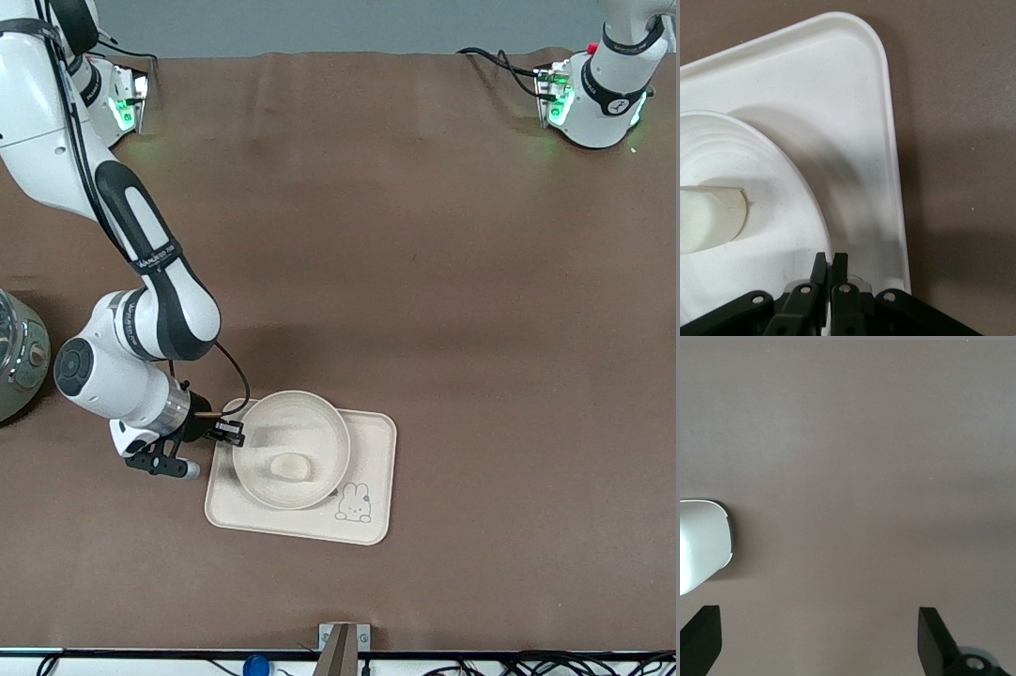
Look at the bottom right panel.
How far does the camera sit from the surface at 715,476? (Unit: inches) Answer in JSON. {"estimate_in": 24.4}
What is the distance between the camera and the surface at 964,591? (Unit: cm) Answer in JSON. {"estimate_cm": 63.9}
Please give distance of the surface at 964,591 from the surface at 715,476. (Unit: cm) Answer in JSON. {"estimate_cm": 51.6}
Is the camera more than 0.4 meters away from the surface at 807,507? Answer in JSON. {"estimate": true}
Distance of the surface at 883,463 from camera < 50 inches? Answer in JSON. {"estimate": true}
